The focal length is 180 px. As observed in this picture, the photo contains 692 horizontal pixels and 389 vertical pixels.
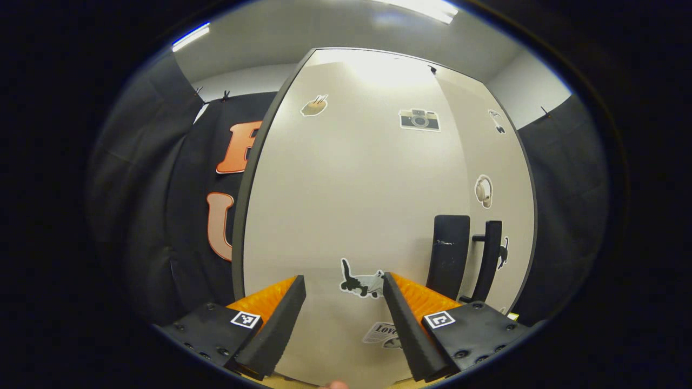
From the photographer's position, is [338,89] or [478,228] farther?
[338,89]

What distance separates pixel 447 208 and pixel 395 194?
0.06m

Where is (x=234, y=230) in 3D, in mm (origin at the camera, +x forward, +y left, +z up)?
(190, 146, -50)

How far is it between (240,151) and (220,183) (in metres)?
0.19

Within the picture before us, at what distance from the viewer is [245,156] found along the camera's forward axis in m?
0.65

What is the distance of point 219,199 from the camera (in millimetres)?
598

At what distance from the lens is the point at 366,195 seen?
0.18m

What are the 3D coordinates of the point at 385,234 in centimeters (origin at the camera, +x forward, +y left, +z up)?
(16.7, -4.1, -4.3)

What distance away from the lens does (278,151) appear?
208 mm

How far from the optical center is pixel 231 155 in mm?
647

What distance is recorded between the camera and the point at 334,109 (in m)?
0.22

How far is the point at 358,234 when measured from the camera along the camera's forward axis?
0.560ft

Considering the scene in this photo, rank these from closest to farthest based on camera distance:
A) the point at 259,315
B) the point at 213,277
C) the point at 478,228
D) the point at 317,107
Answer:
the point at 259,315, the point at 478,228, the point at 317,107, the point at 213,277

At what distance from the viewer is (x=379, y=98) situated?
8.61 inches

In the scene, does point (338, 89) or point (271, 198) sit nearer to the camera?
point (271, 198)

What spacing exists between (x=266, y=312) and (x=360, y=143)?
207 millimetres

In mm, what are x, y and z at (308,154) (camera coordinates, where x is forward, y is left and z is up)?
(202, 45, 60)

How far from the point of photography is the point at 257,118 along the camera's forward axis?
721 millimetres

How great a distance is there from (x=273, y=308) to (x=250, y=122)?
0.92 metres

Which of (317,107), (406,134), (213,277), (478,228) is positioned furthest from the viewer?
(213,277)

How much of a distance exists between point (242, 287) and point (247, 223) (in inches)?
3.97

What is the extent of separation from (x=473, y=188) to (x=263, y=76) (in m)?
1.38

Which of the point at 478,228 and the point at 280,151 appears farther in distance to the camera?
the point at 280,151
